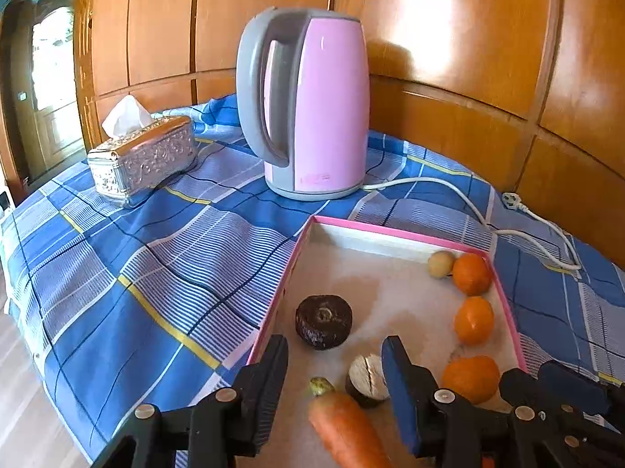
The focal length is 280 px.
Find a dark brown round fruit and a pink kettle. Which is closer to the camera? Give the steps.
Dark brown round fruit: pixel (324, 317), depth ≈ 18.9 cm
Pink kettle: pixel (302, 70), depth ≈ 24.1 cm
Comparison: 18.9 < 24.1
Closer: dark brown round fruit
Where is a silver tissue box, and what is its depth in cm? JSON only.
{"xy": [130, 164], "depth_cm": 30.1}
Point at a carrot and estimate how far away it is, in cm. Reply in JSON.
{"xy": [336, 417], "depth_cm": 13.4}
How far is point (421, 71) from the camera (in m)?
0.374
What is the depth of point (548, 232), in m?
0.356
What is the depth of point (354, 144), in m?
0.324
